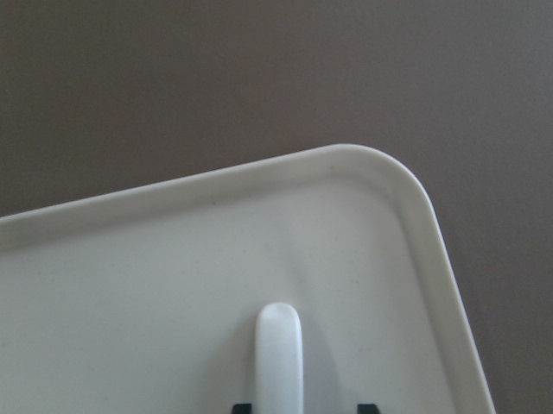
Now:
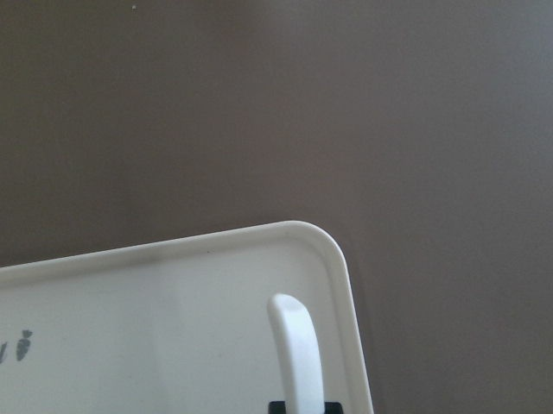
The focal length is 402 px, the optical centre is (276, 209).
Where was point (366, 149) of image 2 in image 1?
[442, 37]
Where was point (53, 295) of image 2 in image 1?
out of view
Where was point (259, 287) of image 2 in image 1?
[295, 251]
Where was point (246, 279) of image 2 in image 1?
[274, 241]
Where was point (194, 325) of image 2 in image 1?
[198, 315]
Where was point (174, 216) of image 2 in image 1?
[158, 152]
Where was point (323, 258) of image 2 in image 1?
[392, 201]
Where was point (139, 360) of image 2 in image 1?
[116, 374]
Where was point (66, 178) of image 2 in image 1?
[1, 110]
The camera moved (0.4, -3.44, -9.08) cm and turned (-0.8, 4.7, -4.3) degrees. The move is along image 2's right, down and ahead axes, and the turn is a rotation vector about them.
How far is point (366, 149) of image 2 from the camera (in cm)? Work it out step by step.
In image 1: (442, 37)
Lens distortion: small
Without the rotation = (442, 37) rotated by (0.8, -4.7, 4.3) degrees = (418, 47)
Shift in y = 47 - 149 = -102 px
Pixels from centre = 47 - 209 = -162 px
Depth = (focal length * move down - pixels from centre * move ahead) / shift = (402 * (-3.44) - (-162) * (-9.08)) / (-102) = (-1382.88 - 1470.96) / (-102) = -2853.84 / (-102) = 28.0 cm
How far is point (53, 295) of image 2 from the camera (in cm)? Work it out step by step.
In image 1: out of view, so can't triangulate
Depth ~ 23.6 cm
